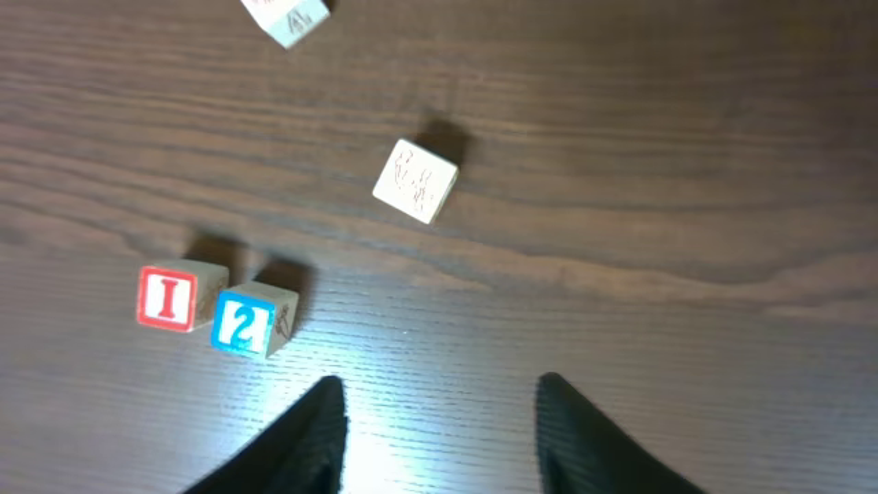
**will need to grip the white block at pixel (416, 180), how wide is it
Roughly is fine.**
0.03 m.

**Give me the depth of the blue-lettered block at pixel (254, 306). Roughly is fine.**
0.22 m.

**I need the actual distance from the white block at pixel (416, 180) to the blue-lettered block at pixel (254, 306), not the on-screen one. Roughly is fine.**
0.10 m.

